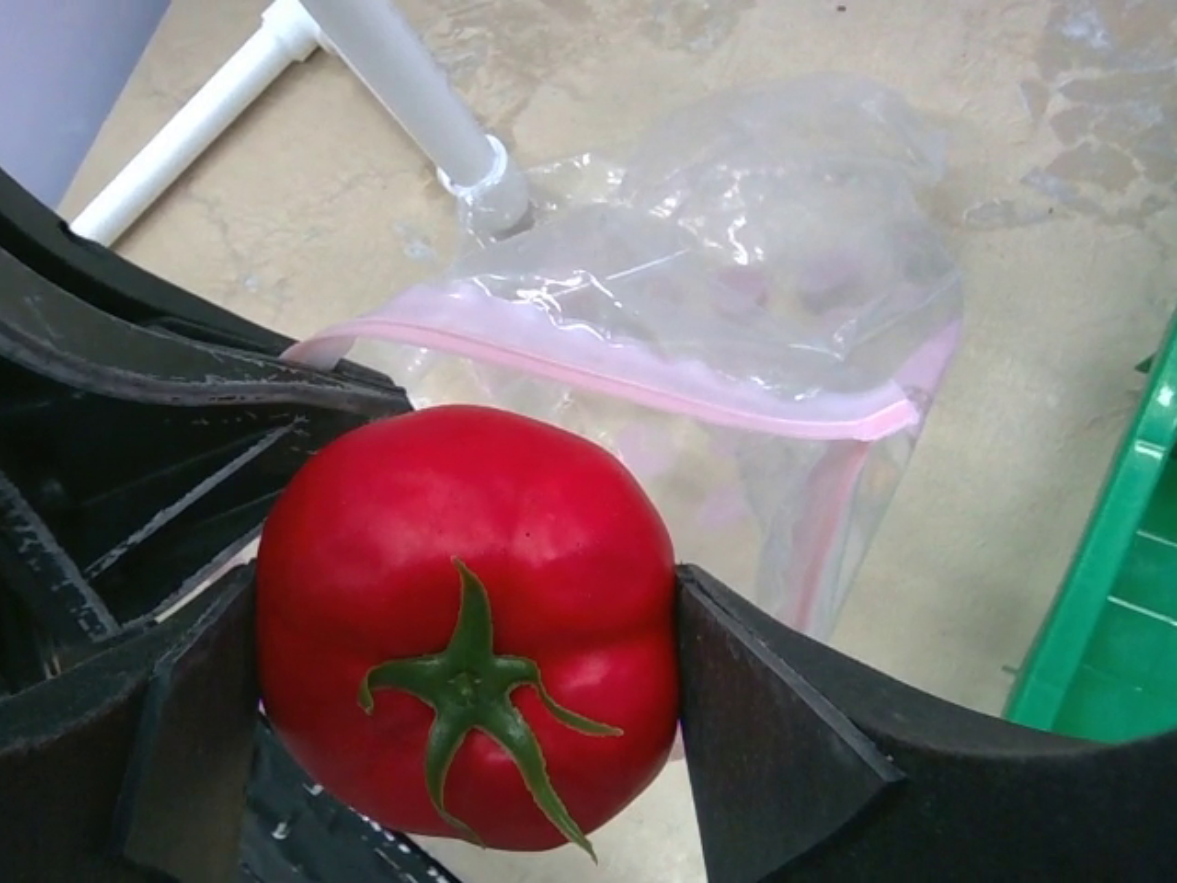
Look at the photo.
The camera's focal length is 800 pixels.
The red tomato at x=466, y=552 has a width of 0.069 metres.
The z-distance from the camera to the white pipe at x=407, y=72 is 0.303 metres.
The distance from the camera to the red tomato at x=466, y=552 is 0.122 metres.
